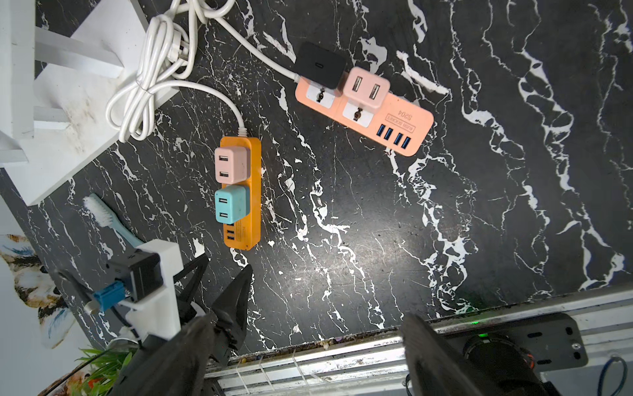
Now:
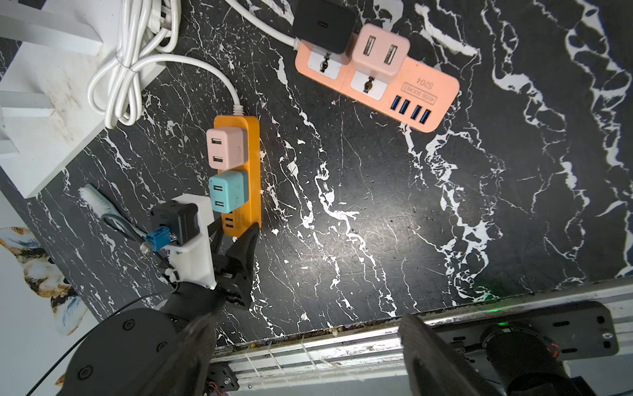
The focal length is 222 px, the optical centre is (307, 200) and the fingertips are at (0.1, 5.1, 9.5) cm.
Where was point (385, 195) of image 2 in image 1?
[373, 211]
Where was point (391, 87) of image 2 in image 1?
[376, 117]
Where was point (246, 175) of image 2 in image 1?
[248, 190]
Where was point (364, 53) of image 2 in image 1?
[353, 90]
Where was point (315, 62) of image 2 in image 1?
[312, 94]
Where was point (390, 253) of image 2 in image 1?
[378, 266]
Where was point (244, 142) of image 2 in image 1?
[247, 160]
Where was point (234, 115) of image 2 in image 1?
[239, 136]
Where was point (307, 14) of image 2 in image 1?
[306, 56]
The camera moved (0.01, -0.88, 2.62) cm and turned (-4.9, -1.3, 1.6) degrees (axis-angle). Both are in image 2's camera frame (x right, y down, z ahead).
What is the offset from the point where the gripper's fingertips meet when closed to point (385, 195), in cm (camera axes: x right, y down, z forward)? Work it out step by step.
Match in image 1: (373, 211)
Lens distortion: small
With the camera's turn undone = (373, 211) rotated by (4.9, 1.3, -1.6) degrees = (379, 190)
Parallax in x = 379 − 385 = -6 px, too small to triangulate
Depth ≈ 28.2 cm
Right of the camera = (x − centre x) × depth ÷ focal length = (385 − 307) × 28.2 ÷ 222 = 9.9 cm
Down from the camera = (y − centre y) × depth ÷ focal length = (195 − 200) × 28.2 ÷ 222 = -0.6 cm
Offset = (right, down, depth) − fingertips = (9.9, -0.6, 28.2) − (0.1, 5.1, 9.5) = (9.8, -5.7, 18.7) cm
Between the fingers? no
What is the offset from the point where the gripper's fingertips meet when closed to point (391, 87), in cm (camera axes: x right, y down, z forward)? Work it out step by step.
Match in image 1: (376, 117)
Lens distortion: small
With the camera's turn undone = (376, 117) rotated by (4.9, 1.3, -1.6) degrees = (382, 92)
Parallax in x = 382 − 391 = -9 px, too small to triangulate
Depth ≈ 21.8 cm
Right of the camera ≈ 8.3 cm
Down from the camera ≈ -10.4 cm
Offset = (right, down, depth) − fingertips = (8.3, -10.4, 21.8) − (0.1, 5.1, 9.5) = (8.2, -15.5, 12.3) cm
Between the fingers? no
